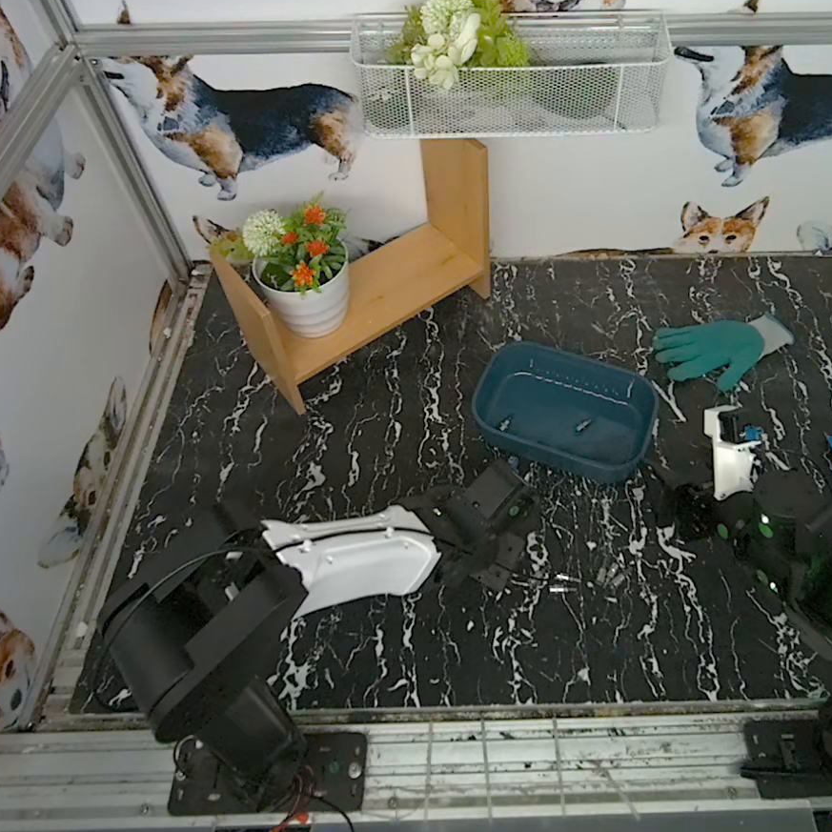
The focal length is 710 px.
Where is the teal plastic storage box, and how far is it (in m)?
(571, 414), 1.049 m
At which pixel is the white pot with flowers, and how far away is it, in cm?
(300, 262), 94.4 cm
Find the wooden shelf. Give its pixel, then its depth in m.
(395, 283), 1.138 m
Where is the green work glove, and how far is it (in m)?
(691, 352), 1.098 m
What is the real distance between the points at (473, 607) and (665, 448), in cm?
34.7
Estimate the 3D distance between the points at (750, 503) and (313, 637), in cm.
52.8
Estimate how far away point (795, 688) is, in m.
0.81
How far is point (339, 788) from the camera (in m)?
0.74
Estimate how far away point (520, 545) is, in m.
0.81
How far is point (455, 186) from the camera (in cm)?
103.3
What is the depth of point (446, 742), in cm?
78.0
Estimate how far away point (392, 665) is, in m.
0.82
